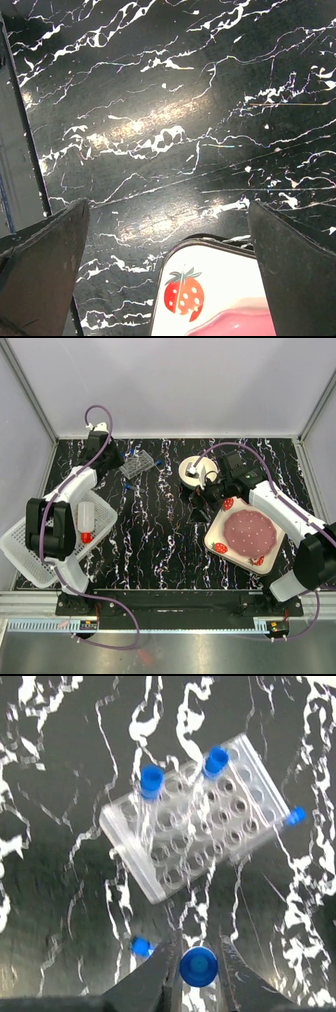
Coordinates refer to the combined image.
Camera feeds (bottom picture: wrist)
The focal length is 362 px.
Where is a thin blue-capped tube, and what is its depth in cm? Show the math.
Pixel: (198, 967)
Edges: (198, 946), (198, 987)
Span in pixels = 987 - 946 = 41 px
Actual span ≈ 1.4 cm
Distance = focal length · actual span / span in pixels = 362 · 1.4 / 41 = 12.4 cm
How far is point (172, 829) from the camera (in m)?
0.297
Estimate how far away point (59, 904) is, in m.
0.269
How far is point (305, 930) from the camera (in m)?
0.339
